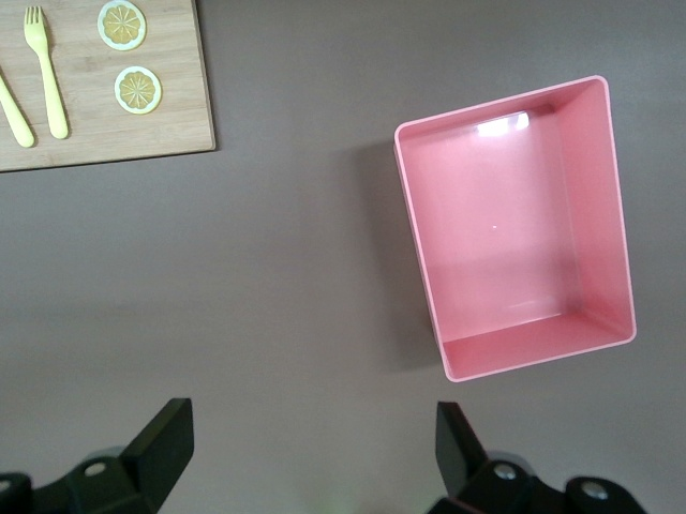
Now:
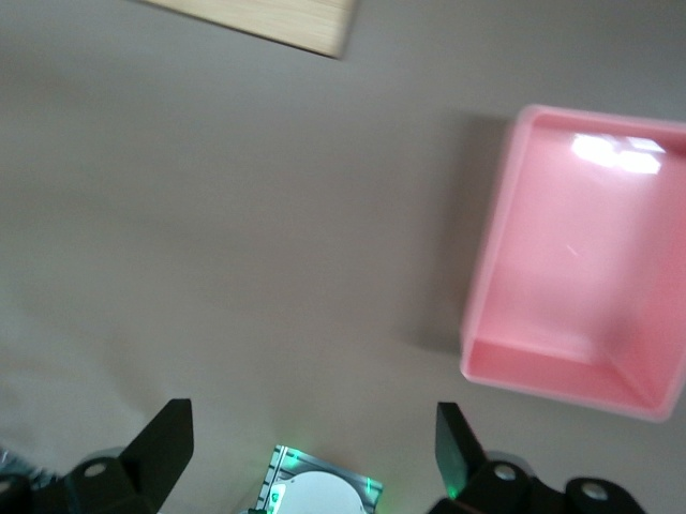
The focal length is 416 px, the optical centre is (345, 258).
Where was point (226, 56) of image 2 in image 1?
[117, 187]
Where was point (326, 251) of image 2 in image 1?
[281, 321]
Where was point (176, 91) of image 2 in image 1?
[83, 236]
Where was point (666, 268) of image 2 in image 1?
[577, 208]
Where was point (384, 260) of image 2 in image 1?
[337, 306]
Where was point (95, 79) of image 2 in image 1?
[2, 256]
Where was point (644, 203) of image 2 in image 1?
[533, 162]
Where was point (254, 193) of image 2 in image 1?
[193, 297]
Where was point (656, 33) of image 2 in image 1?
[471, 27]
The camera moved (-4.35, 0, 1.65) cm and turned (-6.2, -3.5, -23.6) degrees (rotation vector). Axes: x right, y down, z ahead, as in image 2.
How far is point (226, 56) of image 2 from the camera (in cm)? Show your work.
Same point in image 1: (117, 187)
Lens distortion: small
With the camera's turn undone = (117, 187) rotated by (6.2, 3.5, 23.6) degrees = (197, 62)
Shift in x = 197 - 226 = -29 px
Pixels from centre = 197 - 345 = -148 px
Depth = (focal length · move right - pixels from centre · move ahead) / shift = (416 · (-4.35) - (-148) · 1.65) / (-29) = (-1809.6 - (-244.2)) / (-29) = -1565.4 / (-29) = 54.0 cm
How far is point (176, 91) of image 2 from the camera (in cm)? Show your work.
Same point in image 1: (83, 236)
Lens distortion: small
With the camera's turn undone = (83, 236) rotated by (6.2, 3.5, 23.6) degrees = (150, 96)
Shift in x = 150 - 176 = -26 px
Pixels from centre = 150 - 345 = -195 px
Depth = (focal length · move right - pixels from centre · move ahead) / shift = (416 · (-4.35) - (-195) · 1.65) / (-26) = (-1809.6 - (-321.75)) / (-26) = -1487.85 / (-26) = 57.2 cm
